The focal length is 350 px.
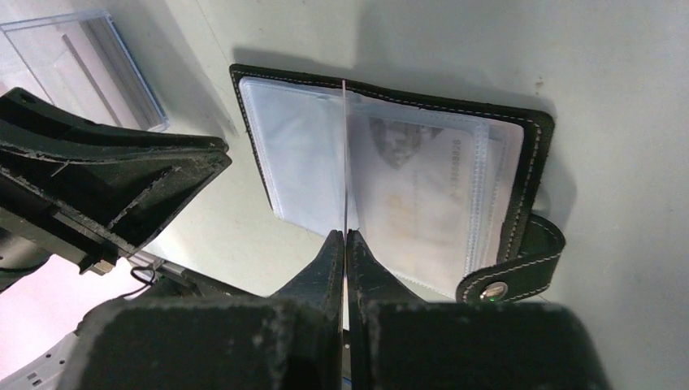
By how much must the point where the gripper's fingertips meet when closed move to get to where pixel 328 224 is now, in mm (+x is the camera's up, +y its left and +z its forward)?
(1, 10, 56)

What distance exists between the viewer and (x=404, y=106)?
0.134 meters

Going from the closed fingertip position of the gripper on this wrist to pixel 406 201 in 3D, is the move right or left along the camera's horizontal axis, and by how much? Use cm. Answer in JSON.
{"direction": "right", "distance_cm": 2.7}

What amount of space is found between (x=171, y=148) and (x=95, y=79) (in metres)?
0.118

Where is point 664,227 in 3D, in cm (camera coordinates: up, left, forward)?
(-0.9, -9.8, 10.7)

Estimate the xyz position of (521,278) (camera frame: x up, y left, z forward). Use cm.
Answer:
(-2.7, -5.8, 11.7)

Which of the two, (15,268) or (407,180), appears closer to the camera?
(407,180)

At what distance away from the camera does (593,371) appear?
0.101 feet

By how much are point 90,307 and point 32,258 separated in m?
0.709

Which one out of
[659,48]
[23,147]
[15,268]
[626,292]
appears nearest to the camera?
[659,48]

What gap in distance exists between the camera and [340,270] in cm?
9.9

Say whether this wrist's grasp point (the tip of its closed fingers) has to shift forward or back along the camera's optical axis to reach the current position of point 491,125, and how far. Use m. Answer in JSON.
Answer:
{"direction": "back", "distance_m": 0.032}

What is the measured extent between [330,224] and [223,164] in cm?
8.5

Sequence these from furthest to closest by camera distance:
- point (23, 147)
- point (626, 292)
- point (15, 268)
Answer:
point (15, 268) → point (23, 147) → point (626, 292)

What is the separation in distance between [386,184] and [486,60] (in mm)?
64

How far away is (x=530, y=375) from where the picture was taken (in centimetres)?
3.0

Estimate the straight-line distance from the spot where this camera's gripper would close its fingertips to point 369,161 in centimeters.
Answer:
3.5

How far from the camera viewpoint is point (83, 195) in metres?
0.198

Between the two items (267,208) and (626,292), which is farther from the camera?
(267,208)

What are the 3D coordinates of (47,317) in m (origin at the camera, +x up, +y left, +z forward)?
(-0.248, 0.616, 0.710)

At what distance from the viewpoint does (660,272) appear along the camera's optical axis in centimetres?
11.5

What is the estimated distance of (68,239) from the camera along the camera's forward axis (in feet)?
0.638

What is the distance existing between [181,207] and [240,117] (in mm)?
71

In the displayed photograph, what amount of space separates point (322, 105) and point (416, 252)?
3.22 inches

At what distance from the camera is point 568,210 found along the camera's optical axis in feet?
0.403

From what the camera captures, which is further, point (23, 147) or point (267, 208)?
point (267, 208)

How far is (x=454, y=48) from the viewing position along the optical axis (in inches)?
4.63
